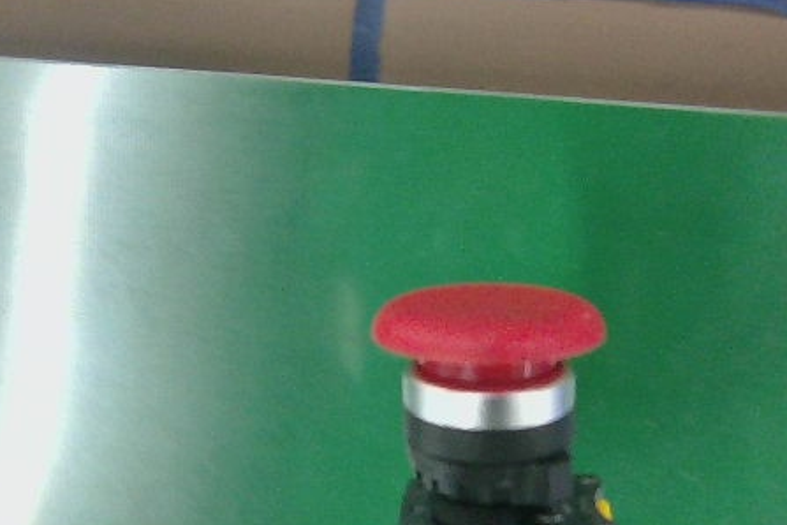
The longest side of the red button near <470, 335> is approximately 43 mm.
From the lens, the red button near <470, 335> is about 145 mm away.
